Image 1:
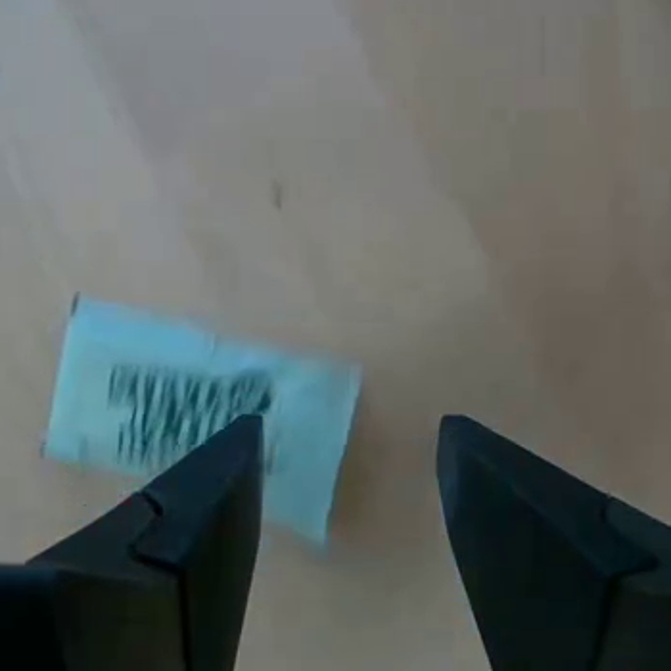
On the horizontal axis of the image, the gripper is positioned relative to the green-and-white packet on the right.
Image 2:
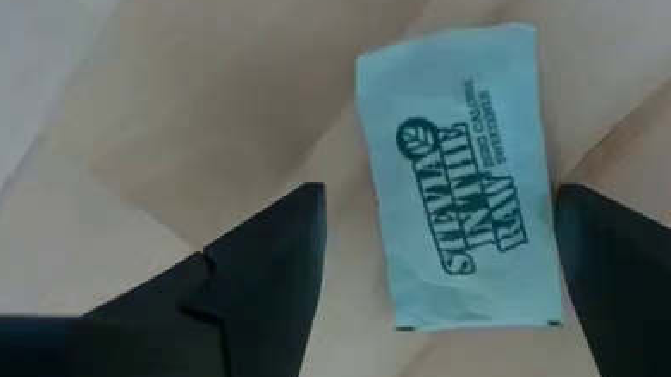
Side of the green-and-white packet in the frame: right.
